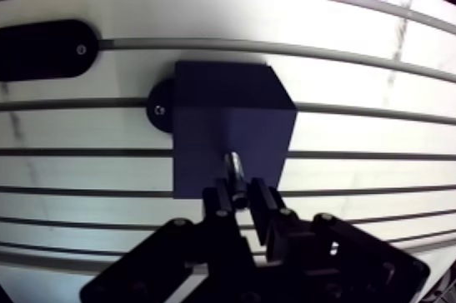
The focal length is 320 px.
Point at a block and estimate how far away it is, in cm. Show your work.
Pixel: (231, 125)
Opposite edges: (173, 128), (292, 133)
Apparent span = √((292 - 173)² + (133 - 128)²) = 119 px
Physical span ≈ 7.4 cm
Distance from the camera = focal length × physical span / apparent span = 320 × 7.4 / 119 = 19.9 cm
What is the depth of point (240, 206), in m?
0.169
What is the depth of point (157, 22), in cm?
21.8
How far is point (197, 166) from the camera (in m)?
0.204
